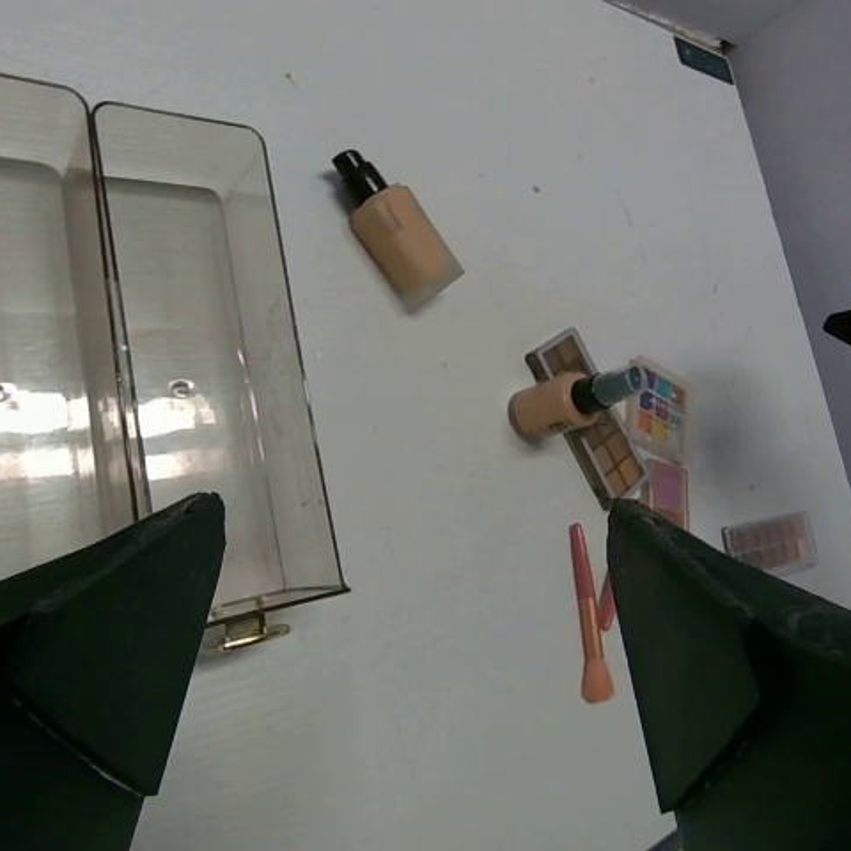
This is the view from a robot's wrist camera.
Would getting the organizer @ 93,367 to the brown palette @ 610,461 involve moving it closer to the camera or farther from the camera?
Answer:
farther
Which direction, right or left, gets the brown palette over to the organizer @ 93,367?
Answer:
left
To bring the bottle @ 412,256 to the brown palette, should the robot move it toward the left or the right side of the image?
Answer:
right
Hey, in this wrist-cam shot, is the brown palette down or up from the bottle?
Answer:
down
